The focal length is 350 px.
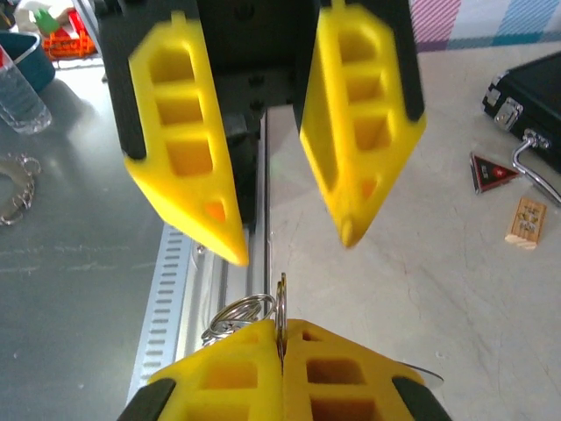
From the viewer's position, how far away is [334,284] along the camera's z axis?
37.8cm

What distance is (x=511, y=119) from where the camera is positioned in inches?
18.16

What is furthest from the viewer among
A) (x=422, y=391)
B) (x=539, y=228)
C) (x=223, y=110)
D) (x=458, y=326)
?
(x=539, y=228)

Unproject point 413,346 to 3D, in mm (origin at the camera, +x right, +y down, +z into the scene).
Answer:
(134, 132, 336)

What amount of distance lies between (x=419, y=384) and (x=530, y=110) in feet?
1.663

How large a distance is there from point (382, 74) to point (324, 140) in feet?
0.080

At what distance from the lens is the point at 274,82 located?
14.0 centimetres

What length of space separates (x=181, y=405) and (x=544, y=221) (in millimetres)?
479

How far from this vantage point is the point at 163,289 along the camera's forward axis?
39.0cm

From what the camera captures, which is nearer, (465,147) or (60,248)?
(60,248)

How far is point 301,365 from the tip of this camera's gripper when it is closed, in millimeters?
25

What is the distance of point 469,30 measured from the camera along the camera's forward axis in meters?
0.648

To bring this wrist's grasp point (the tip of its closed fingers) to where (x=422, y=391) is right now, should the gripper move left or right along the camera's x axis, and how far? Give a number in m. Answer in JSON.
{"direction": "right", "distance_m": 0.024}

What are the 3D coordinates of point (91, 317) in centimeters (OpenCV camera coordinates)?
(-20.3, 11.7, 37.6)

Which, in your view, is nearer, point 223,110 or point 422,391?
point 422,391

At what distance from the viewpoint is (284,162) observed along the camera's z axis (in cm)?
48.8

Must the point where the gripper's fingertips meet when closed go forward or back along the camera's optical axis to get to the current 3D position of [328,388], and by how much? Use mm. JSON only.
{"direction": "back", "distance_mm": 32}

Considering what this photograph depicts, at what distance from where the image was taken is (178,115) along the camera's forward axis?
91mm

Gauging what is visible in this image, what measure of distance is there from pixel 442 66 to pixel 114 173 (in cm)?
56.7

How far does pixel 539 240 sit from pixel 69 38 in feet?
2.945

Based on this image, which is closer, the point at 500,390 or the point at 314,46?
the point at 314,46

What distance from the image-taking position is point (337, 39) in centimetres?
9.4

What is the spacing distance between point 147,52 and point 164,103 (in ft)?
0.046

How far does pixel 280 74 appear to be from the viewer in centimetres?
13.7

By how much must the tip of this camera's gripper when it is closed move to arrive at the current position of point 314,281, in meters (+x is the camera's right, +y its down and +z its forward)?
(0.040, 0.042, 0.290)

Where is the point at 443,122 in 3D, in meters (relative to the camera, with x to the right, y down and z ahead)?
(0.249, -0.133, 0.511)

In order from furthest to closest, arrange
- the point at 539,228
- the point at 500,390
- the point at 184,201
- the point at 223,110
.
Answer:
1. the point at 539,228
2. the point at 500,390
3. the point at 223,110
4. the point at 184,201
